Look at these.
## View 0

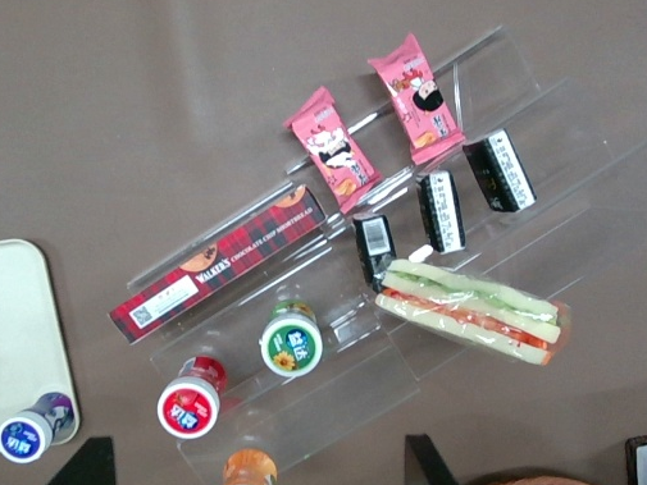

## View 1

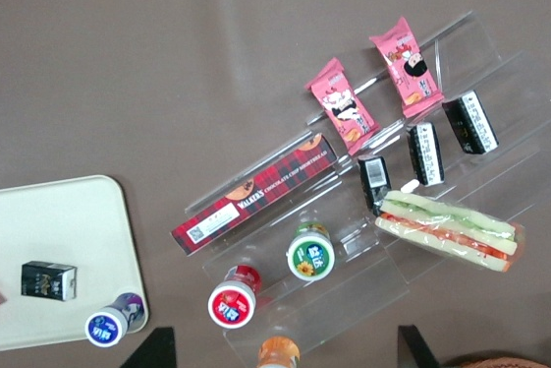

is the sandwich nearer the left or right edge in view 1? right
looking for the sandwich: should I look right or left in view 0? right
